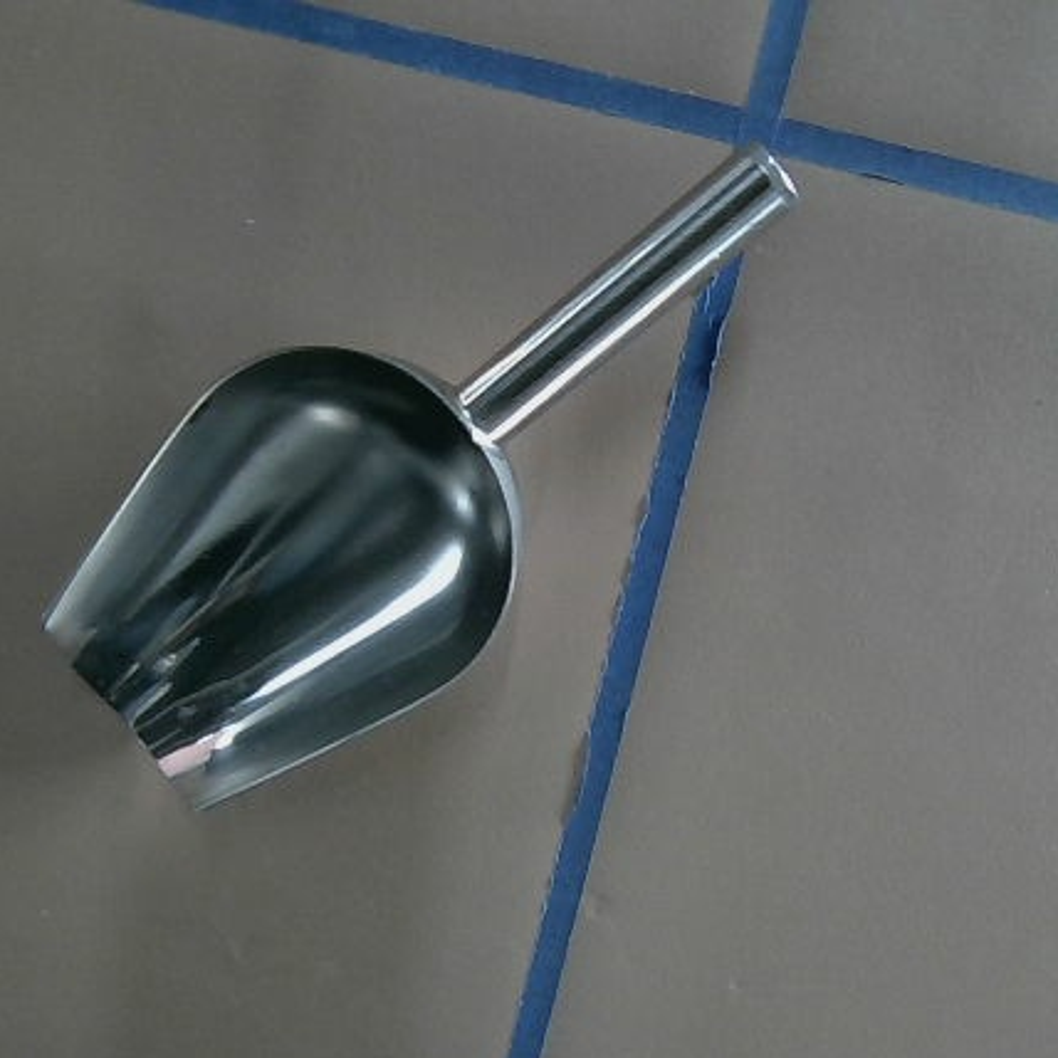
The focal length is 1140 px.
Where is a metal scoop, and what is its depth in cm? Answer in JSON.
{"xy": [297, 582], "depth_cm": 30.4}
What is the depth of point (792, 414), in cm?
32.4
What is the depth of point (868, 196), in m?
0.316
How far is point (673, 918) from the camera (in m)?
0.345
